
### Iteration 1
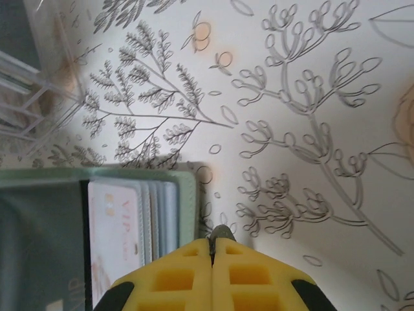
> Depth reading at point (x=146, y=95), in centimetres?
14.2cm
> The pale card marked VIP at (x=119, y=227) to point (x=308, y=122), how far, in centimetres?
10.2cm
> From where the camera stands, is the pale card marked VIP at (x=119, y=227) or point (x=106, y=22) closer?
The pale card marked VIP at (x=119, y=227)
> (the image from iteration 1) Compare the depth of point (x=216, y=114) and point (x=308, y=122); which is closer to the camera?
Point (x=308, y=122)
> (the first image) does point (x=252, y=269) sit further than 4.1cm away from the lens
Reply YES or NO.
YES

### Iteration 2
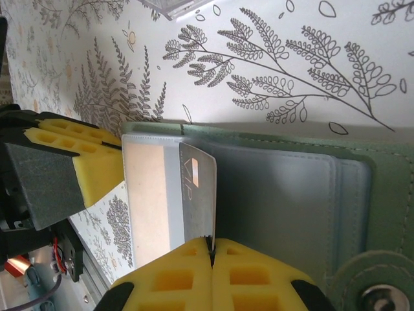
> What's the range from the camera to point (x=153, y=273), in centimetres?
6.8cm
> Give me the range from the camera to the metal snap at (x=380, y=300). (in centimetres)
7.3cm
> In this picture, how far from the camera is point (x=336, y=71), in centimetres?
7.9cm

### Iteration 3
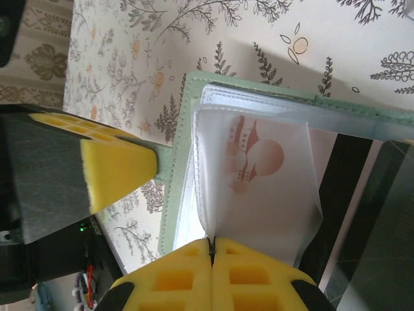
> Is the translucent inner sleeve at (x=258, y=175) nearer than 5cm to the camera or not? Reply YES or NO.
NO
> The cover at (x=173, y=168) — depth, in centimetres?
12.8cm

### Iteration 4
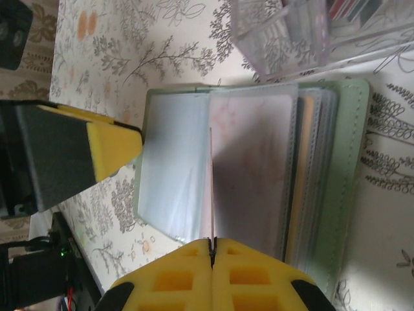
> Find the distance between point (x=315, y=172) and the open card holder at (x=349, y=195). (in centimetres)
1.6cm
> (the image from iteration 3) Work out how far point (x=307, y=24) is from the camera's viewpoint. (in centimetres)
11.3cm
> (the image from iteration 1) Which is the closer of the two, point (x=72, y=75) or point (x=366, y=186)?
Point (x=366, y=186)
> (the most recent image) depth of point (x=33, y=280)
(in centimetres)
29.7cm
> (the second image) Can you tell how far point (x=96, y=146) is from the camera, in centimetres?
15.6cm
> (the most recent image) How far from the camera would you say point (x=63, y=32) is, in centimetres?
40.7cm
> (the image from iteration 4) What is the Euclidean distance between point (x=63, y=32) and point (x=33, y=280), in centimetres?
36.6cm
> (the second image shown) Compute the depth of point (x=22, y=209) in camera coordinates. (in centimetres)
15.8cm
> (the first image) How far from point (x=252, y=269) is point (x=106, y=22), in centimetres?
16.5cm
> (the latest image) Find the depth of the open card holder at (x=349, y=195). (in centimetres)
10.0cm
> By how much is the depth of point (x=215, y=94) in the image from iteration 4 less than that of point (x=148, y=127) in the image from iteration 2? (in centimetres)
2.1cm
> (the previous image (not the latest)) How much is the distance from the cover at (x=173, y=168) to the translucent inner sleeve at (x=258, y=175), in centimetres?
4.8cm
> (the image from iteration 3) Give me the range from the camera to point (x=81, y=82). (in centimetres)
37.5cm
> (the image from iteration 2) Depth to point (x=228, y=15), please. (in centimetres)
10.4cm
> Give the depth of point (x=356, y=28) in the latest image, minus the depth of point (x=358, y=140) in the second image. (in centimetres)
2.2cm
